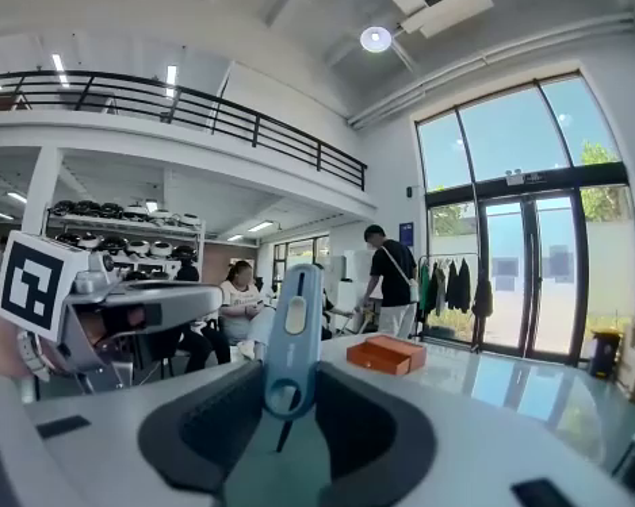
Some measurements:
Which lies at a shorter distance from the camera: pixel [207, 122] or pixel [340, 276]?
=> pixel [207, 122]
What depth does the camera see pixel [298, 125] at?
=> 3.59 m
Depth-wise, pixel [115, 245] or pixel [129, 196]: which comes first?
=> pixel [115, 245]
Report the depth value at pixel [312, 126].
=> 3.80 m
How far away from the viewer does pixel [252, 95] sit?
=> 3.02 m
